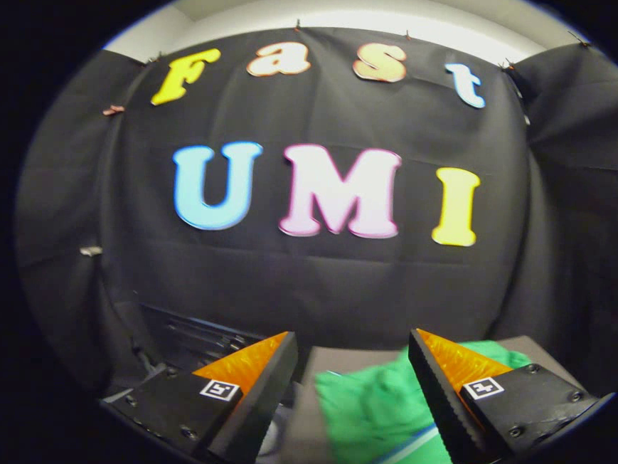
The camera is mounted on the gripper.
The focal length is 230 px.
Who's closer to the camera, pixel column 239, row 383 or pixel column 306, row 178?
Pixel column 239, row 383 is in front.

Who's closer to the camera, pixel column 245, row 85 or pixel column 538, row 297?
Pixel column 538, row 297 is in front.

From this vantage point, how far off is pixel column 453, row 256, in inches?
Around 25.7 inches.

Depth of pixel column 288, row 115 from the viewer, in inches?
The camera is 26.3 inches from pixel column 288, row 115.

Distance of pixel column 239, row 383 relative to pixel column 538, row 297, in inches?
35.4 inches or so.

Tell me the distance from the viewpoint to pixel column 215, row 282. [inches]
28.4 inches from the camera.

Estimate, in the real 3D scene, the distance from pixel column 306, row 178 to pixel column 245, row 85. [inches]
The distance is about 19.4 inches.

